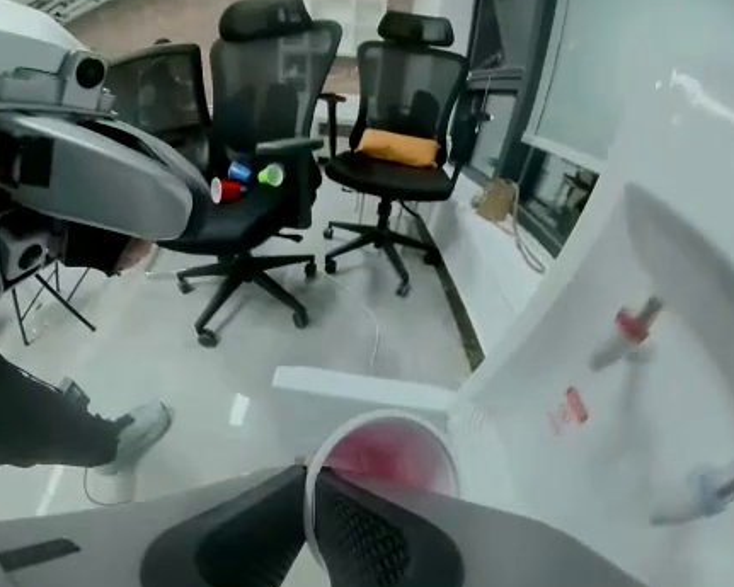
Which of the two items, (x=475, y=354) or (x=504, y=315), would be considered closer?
(x=504, y=315)

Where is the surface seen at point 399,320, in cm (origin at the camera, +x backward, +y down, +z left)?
(-109.2, 11.2, -13.7)

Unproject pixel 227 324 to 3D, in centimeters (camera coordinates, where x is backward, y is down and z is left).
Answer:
(-90.2, 10.8, 53.9)

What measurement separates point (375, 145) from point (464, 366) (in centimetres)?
104.3

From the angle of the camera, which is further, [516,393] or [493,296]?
[493,296]

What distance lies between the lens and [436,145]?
47.09 inches

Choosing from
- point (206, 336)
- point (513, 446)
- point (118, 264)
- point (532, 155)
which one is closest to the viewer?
point (118, 264)

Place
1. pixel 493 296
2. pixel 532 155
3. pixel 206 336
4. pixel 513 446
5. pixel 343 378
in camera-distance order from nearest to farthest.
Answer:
pixel 513 446 → pixel 343 378 → pixel 206 336 → pixel 493 296 → pixel 532 155

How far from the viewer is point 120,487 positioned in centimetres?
37.1

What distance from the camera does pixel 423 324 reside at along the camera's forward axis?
3.620 feet

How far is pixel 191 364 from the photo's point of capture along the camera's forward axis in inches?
28.67

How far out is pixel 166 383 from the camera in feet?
2.137

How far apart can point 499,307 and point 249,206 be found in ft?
2.830

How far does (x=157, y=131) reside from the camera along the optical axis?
737 millimetres

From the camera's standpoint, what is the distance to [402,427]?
114mm

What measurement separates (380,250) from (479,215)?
56.8cm

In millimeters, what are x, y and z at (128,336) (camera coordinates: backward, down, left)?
(-754, 135, 941)

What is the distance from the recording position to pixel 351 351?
91.6cm

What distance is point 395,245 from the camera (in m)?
1.595

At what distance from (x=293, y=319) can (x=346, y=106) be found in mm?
2646

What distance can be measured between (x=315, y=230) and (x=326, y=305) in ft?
2.271

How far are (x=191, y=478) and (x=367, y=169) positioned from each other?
1.224m

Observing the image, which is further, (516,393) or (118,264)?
(516,393)
